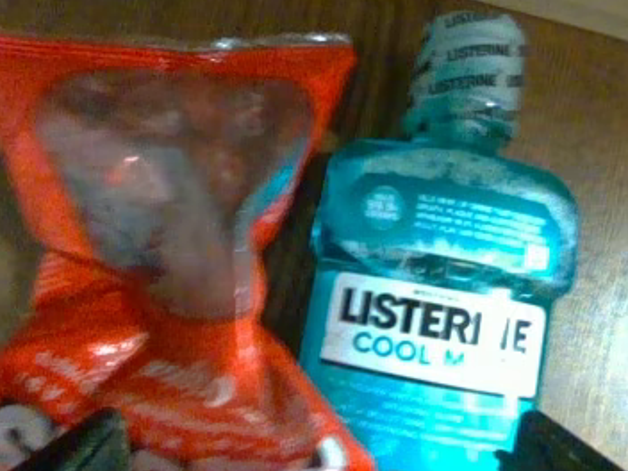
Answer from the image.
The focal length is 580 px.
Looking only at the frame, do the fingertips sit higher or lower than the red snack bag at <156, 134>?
The fingertips are lower in the frame.

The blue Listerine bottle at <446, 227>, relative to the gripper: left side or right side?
Right.

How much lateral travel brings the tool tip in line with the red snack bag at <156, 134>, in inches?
Maybe 1.7 inches to the left.

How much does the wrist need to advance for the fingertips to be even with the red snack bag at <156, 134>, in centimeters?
Still 7.5 centimeters.

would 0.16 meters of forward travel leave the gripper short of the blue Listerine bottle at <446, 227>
no

